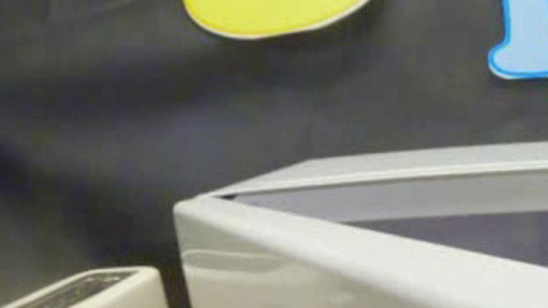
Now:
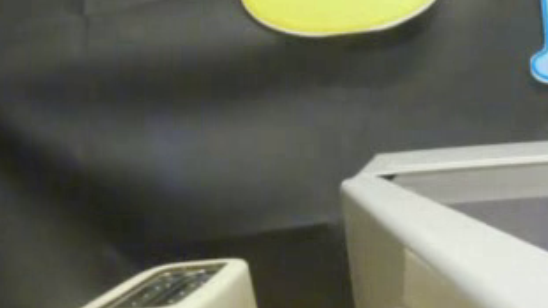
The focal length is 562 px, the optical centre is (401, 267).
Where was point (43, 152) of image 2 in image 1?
[14, 157]
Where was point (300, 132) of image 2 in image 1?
[244, 137]
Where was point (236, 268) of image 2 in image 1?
[144, 276]
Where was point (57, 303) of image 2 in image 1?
hidden
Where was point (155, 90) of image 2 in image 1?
[108, 98]
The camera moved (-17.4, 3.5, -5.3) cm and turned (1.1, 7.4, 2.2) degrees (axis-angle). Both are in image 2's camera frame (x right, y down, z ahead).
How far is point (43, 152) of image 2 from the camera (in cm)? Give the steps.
Match in image 1: (14, 157)
Lens distortion: too large to triangulate
Estimated depth ≈ 67.9 cm
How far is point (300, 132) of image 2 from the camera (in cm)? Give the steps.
Match in image 1: (244, 137)
Lens distortion: too large to triangulate
Estimated depth ≈ 73.2 cm
